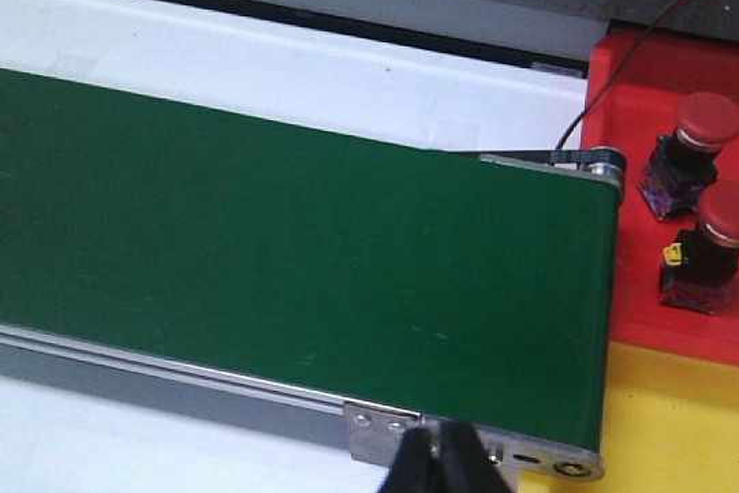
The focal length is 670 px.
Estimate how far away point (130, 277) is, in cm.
31.5
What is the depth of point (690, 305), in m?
0.393
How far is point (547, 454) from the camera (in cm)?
28.3
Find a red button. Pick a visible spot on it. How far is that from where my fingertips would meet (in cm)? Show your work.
Where the fingertips would meet: at (449, 480), depth ≈ 11.7 cm
Red button: at (708, 116), depth ≈ 37.7 cm
Ahead = object depth - fingertip depth = 37.7 - 11.7 = 26.0 cm
Right of the fingertips ≈ 15.0 cm
Down from the fingertips ≈ -13.2 cm
Distance = sqrt(ahead^2 + right^2 + down^2) = sqrt(26.0^2 + 15.0^2 + (-13.2)^2) = 32.8 cm
